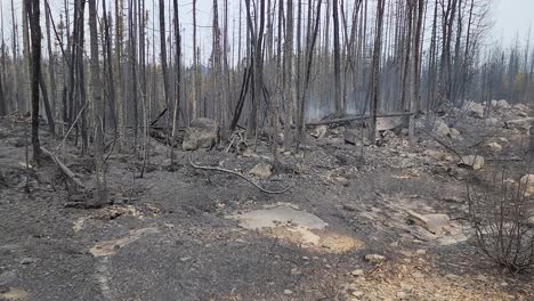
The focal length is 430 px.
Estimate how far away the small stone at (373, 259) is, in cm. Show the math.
Edge pixels: (364, 258), (386, 258)
True size ≈ 27.0 cm
Size in pixels = 386 - 364 = 22 px
Depth = focal length * true size / size in pixels = 430 * 27.0 / 22 = 527.7 cm
